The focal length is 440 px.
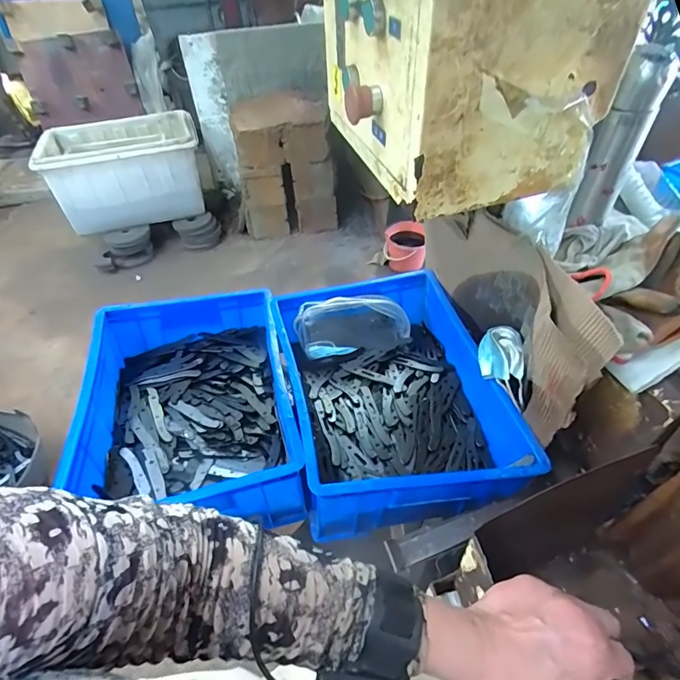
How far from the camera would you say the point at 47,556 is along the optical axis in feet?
0.656

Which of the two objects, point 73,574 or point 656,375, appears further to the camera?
point 656,375

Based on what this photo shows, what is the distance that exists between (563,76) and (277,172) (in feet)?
6.233

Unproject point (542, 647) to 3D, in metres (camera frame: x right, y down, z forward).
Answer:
(0.139, 0.211, 0.302)

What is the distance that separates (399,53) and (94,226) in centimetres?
203.5

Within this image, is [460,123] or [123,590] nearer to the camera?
[123,590]

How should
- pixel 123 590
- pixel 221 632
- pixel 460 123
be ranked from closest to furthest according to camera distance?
pixel 123 590 < pixel 221 632 < pixel 460 123

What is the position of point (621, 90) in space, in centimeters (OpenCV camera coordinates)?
(30.6, -27.2, 48.1)

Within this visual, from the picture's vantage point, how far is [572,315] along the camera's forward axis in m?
0.480

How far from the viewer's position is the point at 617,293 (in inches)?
19.47

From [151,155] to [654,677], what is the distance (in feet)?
7.259

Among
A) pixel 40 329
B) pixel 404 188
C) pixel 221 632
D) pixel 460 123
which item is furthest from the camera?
pixel 40 329

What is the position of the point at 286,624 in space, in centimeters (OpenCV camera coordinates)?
(-3.4, 18.3, 28.1)

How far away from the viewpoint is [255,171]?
214.5 centimetres

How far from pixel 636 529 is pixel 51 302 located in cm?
218.3

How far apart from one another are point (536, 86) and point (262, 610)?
1.536 ft

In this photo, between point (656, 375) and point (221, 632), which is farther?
point (656, 375)

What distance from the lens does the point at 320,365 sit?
0.792 meters

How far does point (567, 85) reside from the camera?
1.302 ft

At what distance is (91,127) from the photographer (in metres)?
2.293

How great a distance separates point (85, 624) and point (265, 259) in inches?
83.22

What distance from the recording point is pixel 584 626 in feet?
1.014

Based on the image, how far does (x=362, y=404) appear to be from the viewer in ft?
2.382
